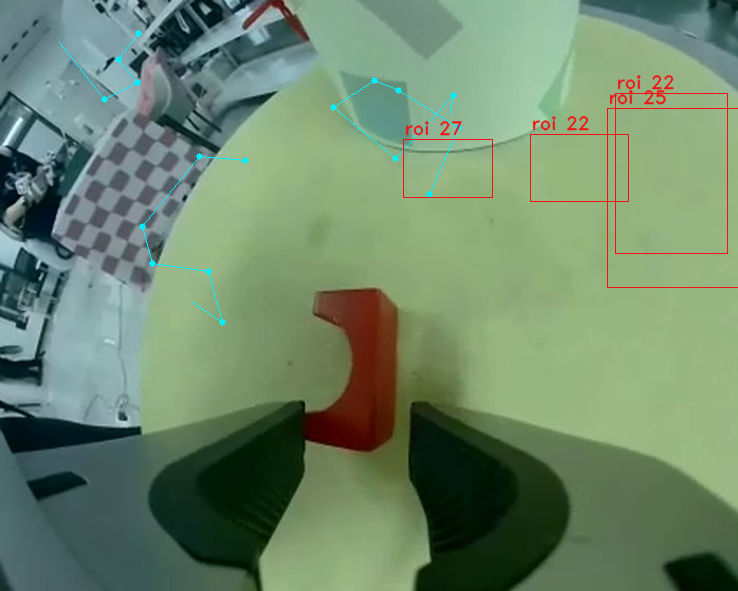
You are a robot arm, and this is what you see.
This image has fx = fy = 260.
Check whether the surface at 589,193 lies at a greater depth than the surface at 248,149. nope
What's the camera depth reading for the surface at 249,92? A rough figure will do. 60 inches
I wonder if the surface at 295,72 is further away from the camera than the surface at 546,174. yep
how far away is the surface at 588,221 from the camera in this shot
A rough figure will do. 4 inches
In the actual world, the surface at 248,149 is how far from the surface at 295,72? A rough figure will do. 70 inches
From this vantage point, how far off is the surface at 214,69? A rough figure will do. 69 inches
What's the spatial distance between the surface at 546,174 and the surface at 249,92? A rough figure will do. 88 inches
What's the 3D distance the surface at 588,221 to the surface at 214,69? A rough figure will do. 120 inches
